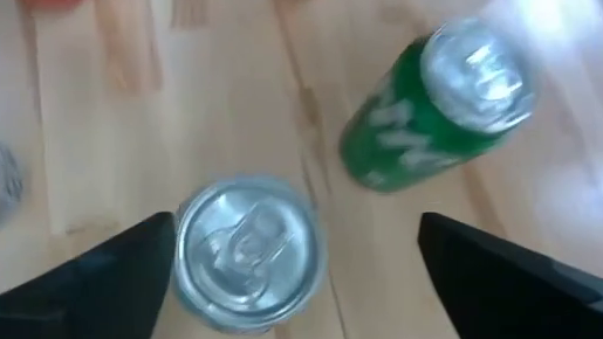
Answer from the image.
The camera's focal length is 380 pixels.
Q1. Measure the point at [374, 59] to the point at [292, 182], straight line.
(a) 7.5 centimetres
(b) 12.5 centimetres
A1. (b) 12.5 centimetres

Q2. What is the depth value of the point at [266, 84]?
(a) 16.1 centimetres
(b) 29.0 centimetres
(c) 8.9 centimetres
A2. (b) 29.0 centimetres

Q3. How much distance separates the camera from the point at [374, 59]?
(a) 15.3 centimetres
(b) 130.4 centimetres
(c) 31.3 centimetres
(d) 63.9 centimetres
A3. (c) 31.3 centimetres

Q4. Please identify which of the point at [538, 43] and the point at [464, 116] is nearest the camera.
(a) the point at [464, 116]
(b) the point at [538, 43]
A4. (a) the point at [464, 116]

Q5. What distance separates the point at [210, 290] from the camera?
(a) 26.9 centimetres
(b) 13.4 centimetres
A5. (b) 13.4 centimetres

Q6. Give me the direct distance from the point at [178, 194] to the point at [266, 84].
(a) 42.7 centimetres
(b) 10.6 centimetres
(c) 21.3 centimetres
A6. (b) 10.6 centimetres

Q7. Find the distance between the point at [178, 194] and the camera.
(a) 15.4 centimetres
(b) 25.7 centimetres
A7. (b) 25.7 centimetres

Q8. How much distance separates the camera from the point at [292, 182]?
(a) 27.3 centimetres
(b) 5.7 centimetres
(c) 59.8 centimetres
(d) 12.5 centimetres
A8. (a) 27.3 centimetres

